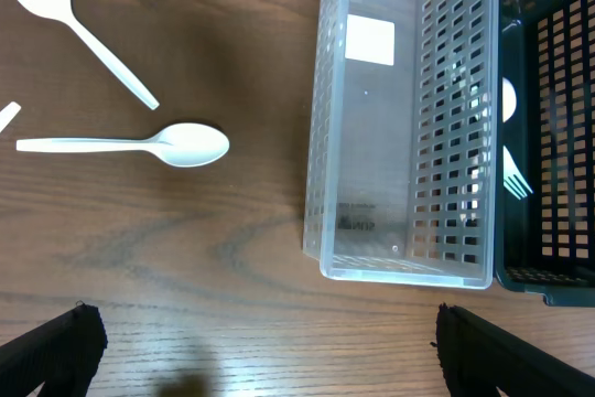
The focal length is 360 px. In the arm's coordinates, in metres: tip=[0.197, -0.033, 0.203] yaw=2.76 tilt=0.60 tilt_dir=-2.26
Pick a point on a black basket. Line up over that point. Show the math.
Black basket: pixel (555, 226)
Spot straight below the gripper: (213, 265)
Gap right in the image ≈ 0.316 m
Gap up in the image ≈ 0.036 m
Image right, in the arm's axes = (cos(yaw), sin(yaw)) = (cos(2.76), sin(2.76)) = (-0.928, 0.372)
Image up, in the arm's axes = (-sin(yaw), cos(yaw)) = (-0.372, -0.928)
Move = gap right * image right + gap up * image up = 0.316 * (-0.928, 0.372) + 0.036 * (-0.372, -0.928) = (-0.307, 0.084) m
Target = tip + move = (0.197, -0.033) + (-0.307, 0.084) = (-0.110, 0.051) m
Distance to move = sqrt((-0.307)^2 + 0.084^2) = 0.318 m
Lined up before moving (within 0.02 m)? 0.318 >= 0.02, so no
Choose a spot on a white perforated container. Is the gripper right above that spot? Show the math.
White perforated container: pixel (399, 213)
Spot straight below the gripper: (213, 265)
Gap right in the image ≈ 0.174 m
Gap up in the image ≈ 0.047 m
Image right, in the arm's axes = (cos(yaw), sin(yaw)) = (cos(2.76), sin(2.76)) = (-0.928, 0.372)
Image up, in the arm's axes = (-sin(yaw), cos(yaw)) = (-0.372, -0.928)
Move = gap right * image right + gap up * image up = 0.174 * (-0.928, 0.372) + 0.047 * (-0.372, -0.928) = (-0.179, 0.021) m
Target = tip + move = (0.197, -0.033) + (-0.179, 0.021) = (0.018, -0.012) m
Distance to move = sqrt((-0.179)^2 + 0.021^2) = 0.180 m
Lined up (within 0.02 m)? 0.180 >= 0.02, so no
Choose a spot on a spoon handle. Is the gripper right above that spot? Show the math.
Spoon handle: pixel (115, 65)
Spot straight below the gripper: (213, 265)
Gap right in the image ≈ -0.087 m
Gap up in the image ≈ 0.166 m
Image right, in the arm's axes = (cos(yaw), sin(yaw)) = (cos(2.76), sin(2.76)) = (-0.928, 0.372)
Image up, in the arm's axes = (-sin(yaw), cos(yaw)) = (-0.372, -0.928)
Move = gap right * image right + gap up * image up = -0.087 * (-0.928, 0.372) + 0.166 * (-0.372, -0.928) = (0.019, -0.186) m
Target = tip + move = (0.197, -0.033) + (0.019, -0.186) = (0.216, -0.219) m
Distance to move = sqrt(0.019^2 + (-0.186)^2) = 0.187 m
Lined up (within 0.02 m)? 0.187 >= 0.02, so no
